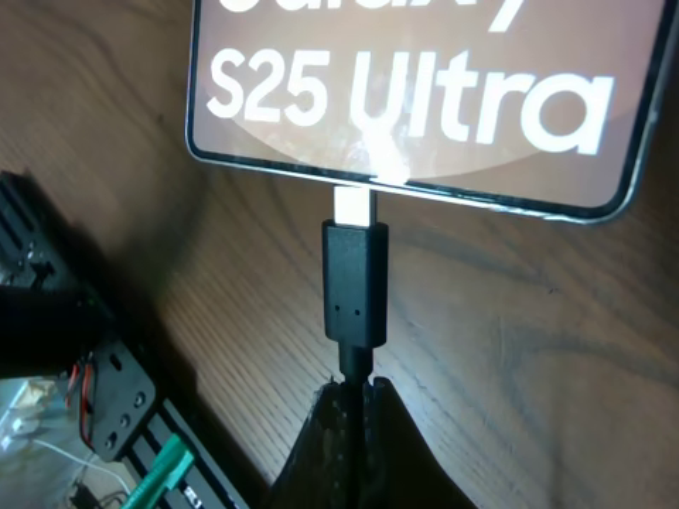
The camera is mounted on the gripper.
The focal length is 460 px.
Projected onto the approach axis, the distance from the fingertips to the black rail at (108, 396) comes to 17 cm.
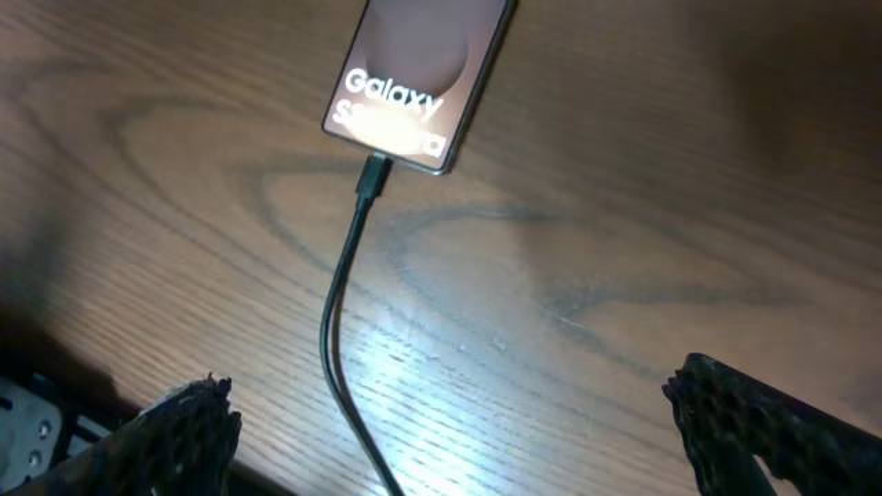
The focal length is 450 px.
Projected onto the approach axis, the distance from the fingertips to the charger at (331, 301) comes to 14 cm.
